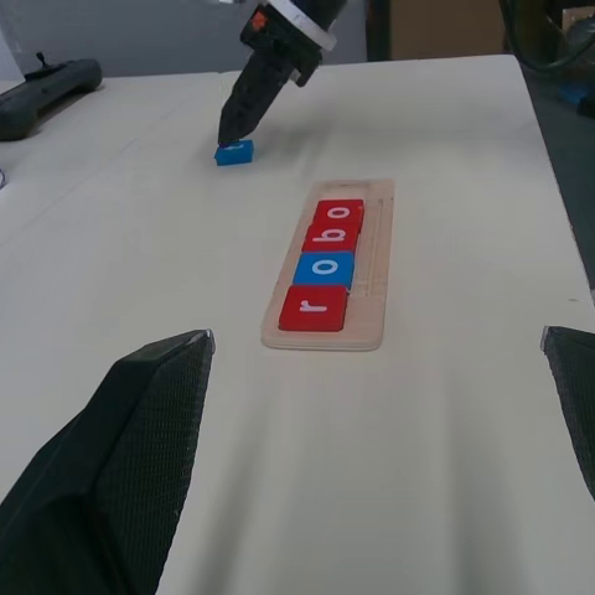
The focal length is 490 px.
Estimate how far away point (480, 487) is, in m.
0.18
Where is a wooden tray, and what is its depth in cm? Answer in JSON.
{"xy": [365, 322], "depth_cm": 24.9}
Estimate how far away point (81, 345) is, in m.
0.27
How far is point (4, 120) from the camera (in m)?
0.54
